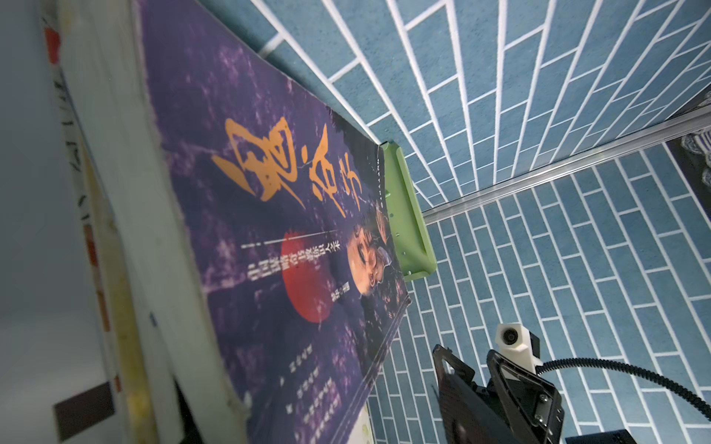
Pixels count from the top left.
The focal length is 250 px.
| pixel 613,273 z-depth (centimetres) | 56.2 |
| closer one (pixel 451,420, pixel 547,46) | pixel 451,420 |
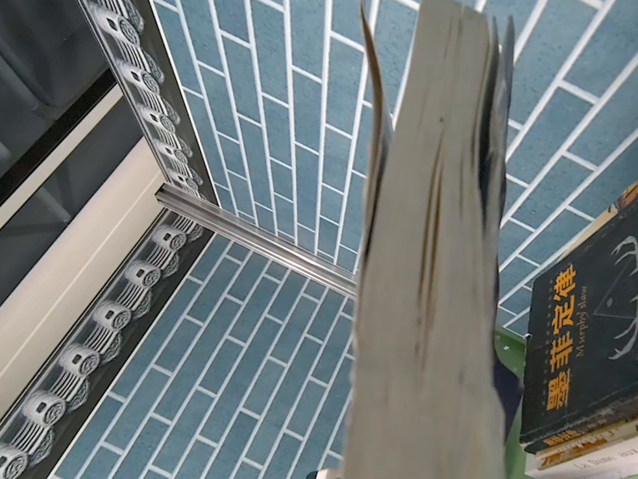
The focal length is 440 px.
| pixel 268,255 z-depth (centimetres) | 87.7 |
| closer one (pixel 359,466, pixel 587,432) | pixel 359,466 |
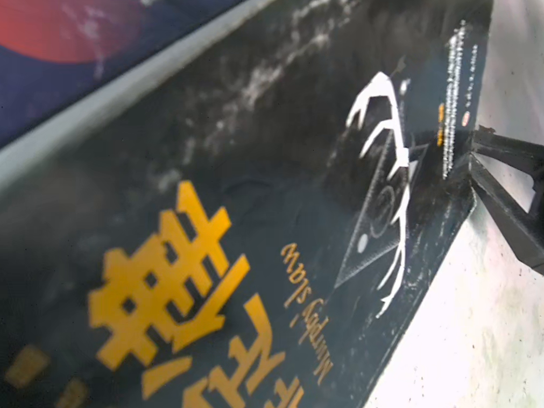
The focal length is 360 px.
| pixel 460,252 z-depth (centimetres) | 22.4 |
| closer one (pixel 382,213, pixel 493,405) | pixel 382,213 |
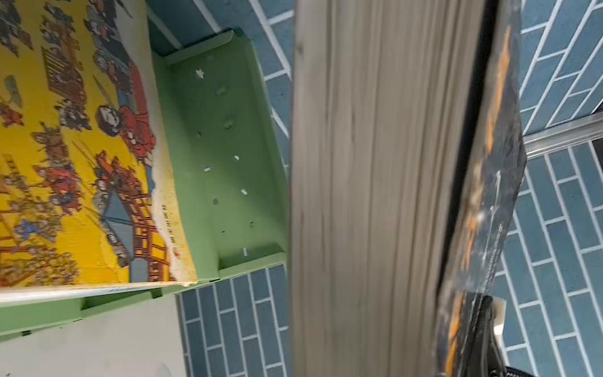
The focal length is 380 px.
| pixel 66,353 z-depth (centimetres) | 50.8 |
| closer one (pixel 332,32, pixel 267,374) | pixel 332,32 |
